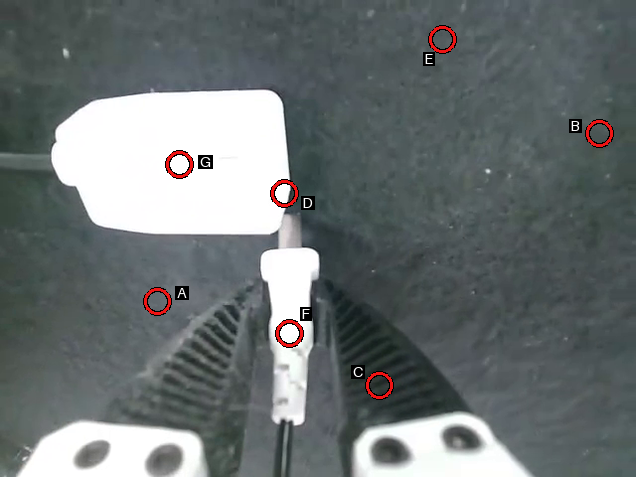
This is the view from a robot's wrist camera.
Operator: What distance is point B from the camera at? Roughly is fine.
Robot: 4 inches
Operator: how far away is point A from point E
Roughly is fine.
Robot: 4 inches
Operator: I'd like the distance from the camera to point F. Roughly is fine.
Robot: 5 inches
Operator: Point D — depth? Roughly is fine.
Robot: 4 inches
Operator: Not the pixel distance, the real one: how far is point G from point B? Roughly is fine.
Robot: 4 inches
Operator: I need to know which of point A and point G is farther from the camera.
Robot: Point A
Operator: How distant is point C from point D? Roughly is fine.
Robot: 2 inches
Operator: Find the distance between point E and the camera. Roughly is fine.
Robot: 4 inches
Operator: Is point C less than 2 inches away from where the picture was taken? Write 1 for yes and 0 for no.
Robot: 0
